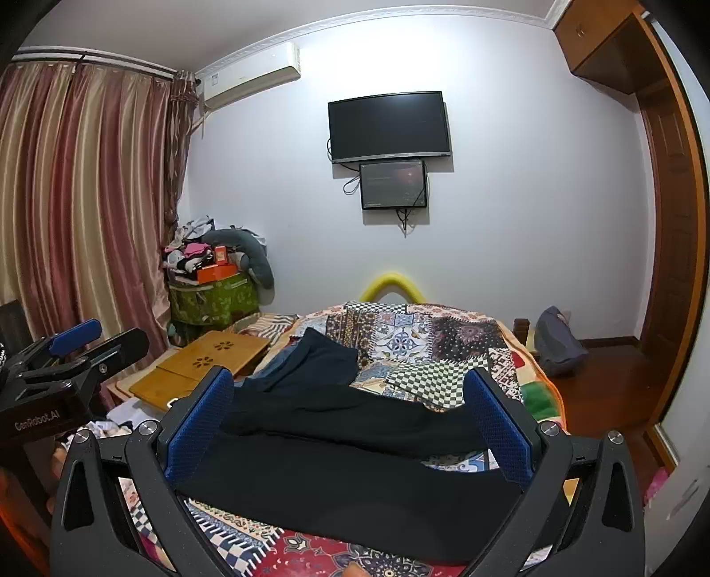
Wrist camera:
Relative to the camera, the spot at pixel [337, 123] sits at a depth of one hundred forty-seven centimetres.
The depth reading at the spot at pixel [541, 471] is five centimetres.
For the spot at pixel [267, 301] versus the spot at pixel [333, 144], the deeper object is the spot at pixel [267, 301].
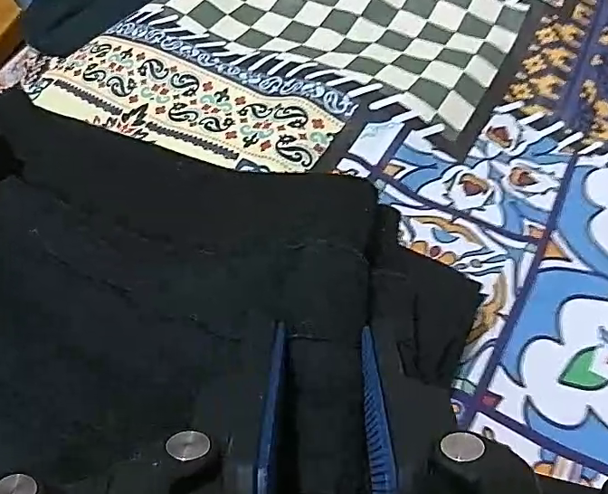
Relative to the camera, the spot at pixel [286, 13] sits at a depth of twenty-six centimetres.
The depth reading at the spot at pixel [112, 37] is twenty-five centimetres.
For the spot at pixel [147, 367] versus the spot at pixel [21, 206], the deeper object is the spot at pixel [21, 206].
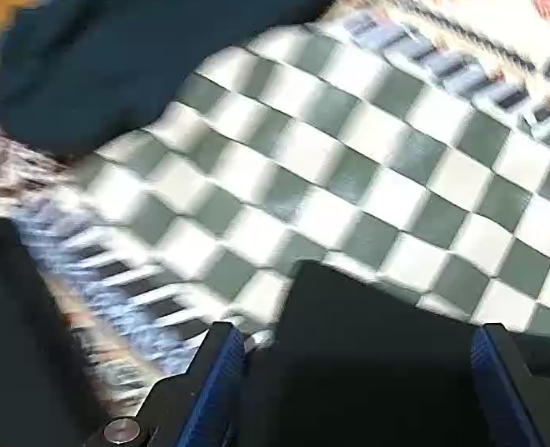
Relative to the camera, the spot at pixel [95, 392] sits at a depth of thirteen centimetres.
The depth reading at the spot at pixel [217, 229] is fifteen centimetres.
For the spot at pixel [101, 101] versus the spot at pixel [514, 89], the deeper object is the spot at pixel [101, 101].
